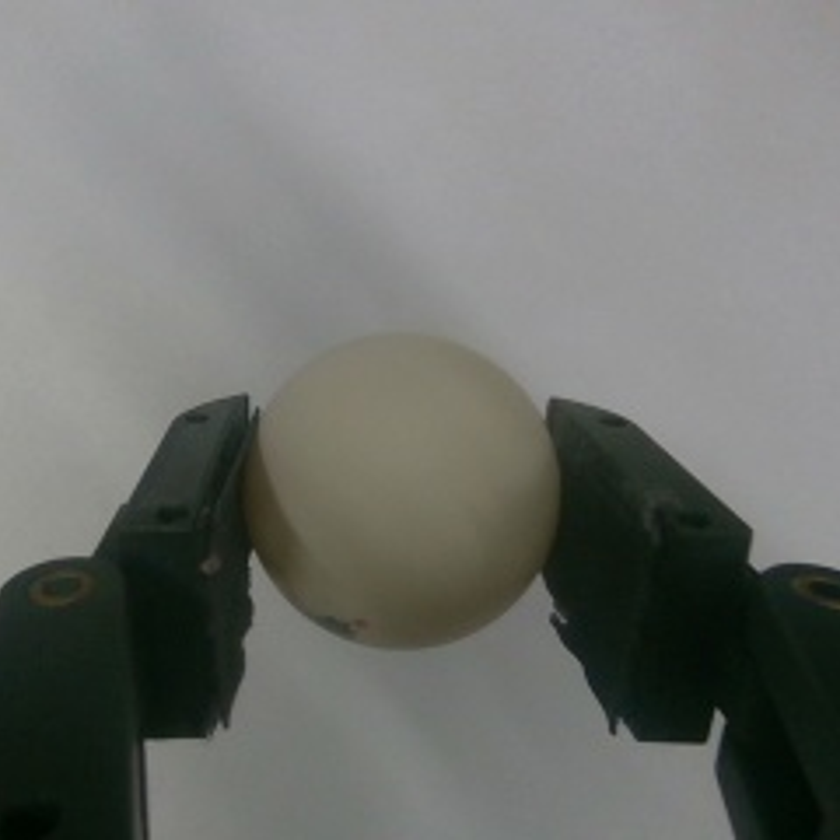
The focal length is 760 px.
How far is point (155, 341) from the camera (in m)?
0.211
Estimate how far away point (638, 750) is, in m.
0.214
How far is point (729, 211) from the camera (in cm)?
25.0
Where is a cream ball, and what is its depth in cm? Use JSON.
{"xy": [397, 488], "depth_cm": 8.6}
